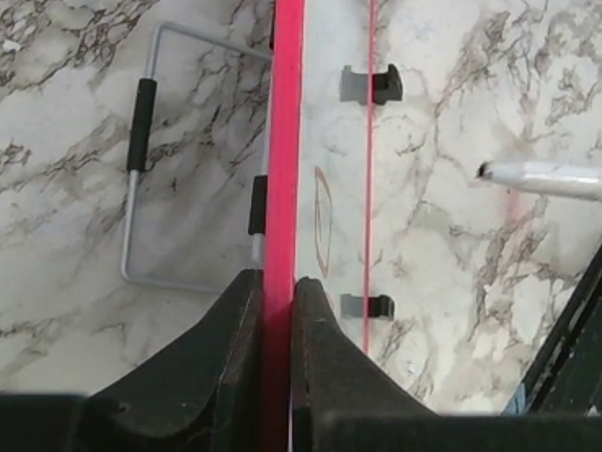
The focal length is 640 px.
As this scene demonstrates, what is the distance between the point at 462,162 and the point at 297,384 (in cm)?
42.3

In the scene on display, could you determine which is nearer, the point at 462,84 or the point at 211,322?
the point at 211,322

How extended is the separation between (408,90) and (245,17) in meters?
0.135

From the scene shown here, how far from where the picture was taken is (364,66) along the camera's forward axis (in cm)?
45.0

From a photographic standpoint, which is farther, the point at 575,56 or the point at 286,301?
the point at 575,56

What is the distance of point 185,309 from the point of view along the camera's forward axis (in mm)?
363

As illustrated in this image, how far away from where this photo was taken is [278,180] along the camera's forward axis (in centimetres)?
13.2

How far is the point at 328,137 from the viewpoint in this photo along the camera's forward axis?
42.7 centimetres

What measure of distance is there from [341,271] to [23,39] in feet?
0.761

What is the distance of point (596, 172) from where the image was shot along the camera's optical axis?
0.146 meters

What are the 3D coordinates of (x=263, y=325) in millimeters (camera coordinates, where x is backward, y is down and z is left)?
(-109, 17, 6)

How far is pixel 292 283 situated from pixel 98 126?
0.256 m

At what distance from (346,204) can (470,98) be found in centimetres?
15.2

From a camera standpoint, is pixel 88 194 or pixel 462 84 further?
pixel 462 84

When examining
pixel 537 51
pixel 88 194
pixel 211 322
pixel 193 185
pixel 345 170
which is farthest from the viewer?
pixel 537 51

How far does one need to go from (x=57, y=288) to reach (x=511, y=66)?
0.398m

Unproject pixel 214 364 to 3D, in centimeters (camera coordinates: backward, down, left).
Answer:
(-9.2, 2.0, 1.2)

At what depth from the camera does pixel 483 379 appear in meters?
0.472

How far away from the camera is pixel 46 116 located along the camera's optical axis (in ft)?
1.106

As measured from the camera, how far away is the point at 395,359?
433mm

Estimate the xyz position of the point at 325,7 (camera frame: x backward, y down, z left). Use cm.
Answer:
(-43.9, -15.1, -1.7)

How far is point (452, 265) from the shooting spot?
1.540 ft

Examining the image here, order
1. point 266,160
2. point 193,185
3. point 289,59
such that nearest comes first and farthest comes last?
point 289,59 → point 193,185 → point 266,160
